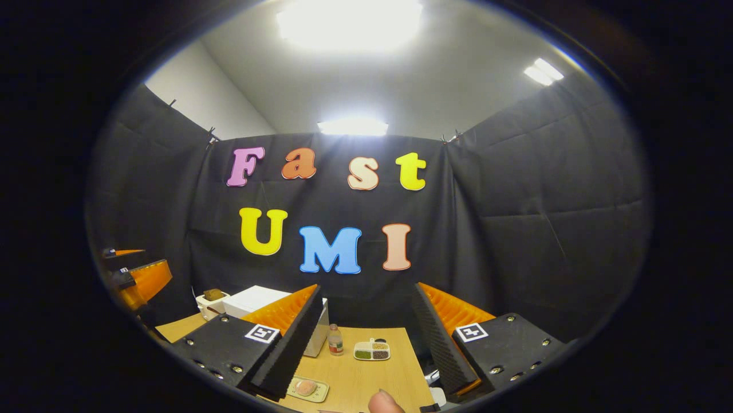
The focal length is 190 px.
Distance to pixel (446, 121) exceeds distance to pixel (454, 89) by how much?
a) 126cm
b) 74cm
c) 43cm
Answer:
b)
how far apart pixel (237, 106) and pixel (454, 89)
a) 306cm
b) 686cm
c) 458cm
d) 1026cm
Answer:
a)
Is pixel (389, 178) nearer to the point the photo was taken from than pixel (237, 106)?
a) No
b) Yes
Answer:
b)
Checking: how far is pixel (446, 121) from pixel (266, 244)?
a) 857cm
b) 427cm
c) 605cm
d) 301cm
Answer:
d)
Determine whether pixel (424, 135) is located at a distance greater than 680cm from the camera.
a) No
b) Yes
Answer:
a)
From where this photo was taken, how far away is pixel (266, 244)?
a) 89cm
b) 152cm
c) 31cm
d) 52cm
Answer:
a)
